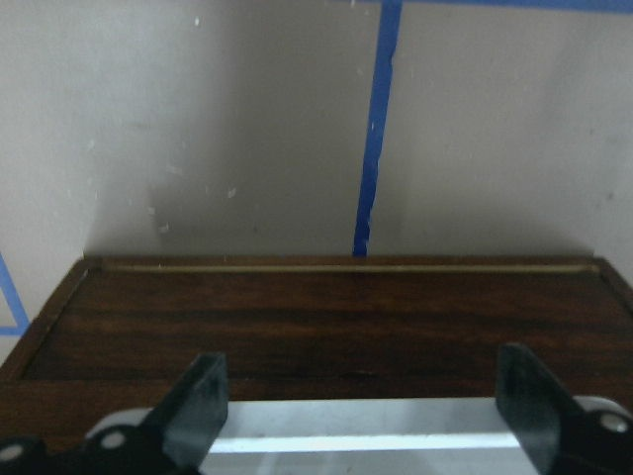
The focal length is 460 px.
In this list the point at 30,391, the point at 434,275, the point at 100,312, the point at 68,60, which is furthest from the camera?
the point at 434,275

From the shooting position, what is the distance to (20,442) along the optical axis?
92 millimetres

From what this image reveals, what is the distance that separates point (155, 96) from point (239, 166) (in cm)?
5.7

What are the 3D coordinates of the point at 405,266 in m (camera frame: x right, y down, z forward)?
(0.051, 0.020, 0.295)

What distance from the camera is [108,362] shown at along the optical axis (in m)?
0.23

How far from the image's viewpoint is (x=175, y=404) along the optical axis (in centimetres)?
11.0

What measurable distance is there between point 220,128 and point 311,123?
5.0cm

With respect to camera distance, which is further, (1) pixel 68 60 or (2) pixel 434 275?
(2) pixel 434 275

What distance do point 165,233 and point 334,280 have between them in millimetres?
111

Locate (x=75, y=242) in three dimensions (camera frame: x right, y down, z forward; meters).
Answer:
(-0.159, 0.004, 0.295)

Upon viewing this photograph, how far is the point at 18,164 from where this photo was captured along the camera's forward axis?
264 mm

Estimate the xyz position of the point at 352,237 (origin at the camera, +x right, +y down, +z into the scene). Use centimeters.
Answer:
(1.8, 0.1, 29.6)

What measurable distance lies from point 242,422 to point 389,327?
9.7 cm

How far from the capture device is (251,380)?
0.22 metres

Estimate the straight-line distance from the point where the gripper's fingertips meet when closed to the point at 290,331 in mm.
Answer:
99

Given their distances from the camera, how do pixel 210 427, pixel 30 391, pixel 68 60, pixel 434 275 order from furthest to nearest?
pixel 434 275 → pixel 68 60 → pixel 30 391 → pixel 210 427

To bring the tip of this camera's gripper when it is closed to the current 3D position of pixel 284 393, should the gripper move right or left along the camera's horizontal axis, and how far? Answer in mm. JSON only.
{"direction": "left", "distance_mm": 30}

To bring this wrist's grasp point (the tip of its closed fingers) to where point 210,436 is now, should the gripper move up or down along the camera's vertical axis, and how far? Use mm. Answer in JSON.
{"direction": "down", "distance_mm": 18}

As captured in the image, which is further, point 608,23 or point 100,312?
point 100,312

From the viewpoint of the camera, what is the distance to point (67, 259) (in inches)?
11.91

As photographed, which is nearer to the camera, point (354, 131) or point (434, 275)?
point (354, 131)

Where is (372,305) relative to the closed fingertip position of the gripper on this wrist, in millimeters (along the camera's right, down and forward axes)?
(16, 2, 110)

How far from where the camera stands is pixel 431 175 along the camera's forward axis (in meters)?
0.27

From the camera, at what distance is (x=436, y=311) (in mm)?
267

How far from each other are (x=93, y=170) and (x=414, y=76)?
0.615 feet

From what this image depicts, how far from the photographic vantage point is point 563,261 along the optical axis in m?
0.30

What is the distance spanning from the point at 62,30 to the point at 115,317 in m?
0.15
